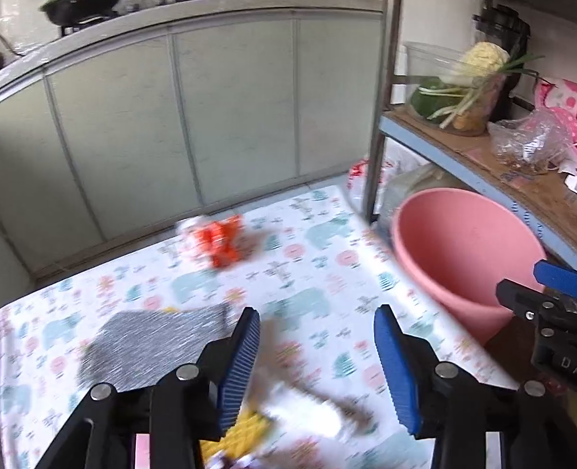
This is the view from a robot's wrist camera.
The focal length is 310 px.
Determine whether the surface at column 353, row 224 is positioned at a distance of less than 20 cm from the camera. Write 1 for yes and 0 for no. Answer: 0
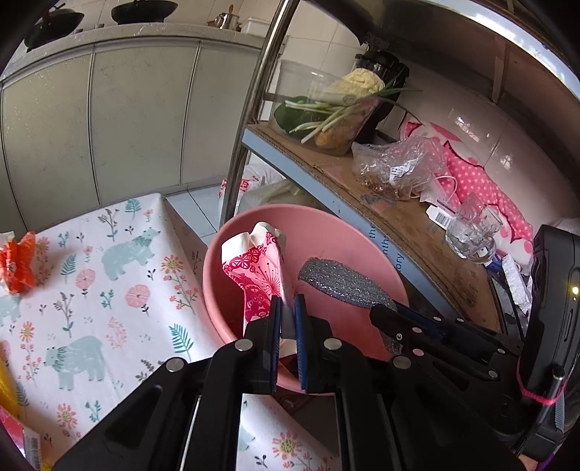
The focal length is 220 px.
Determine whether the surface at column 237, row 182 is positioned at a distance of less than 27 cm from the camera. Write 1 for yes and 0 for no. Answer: 0
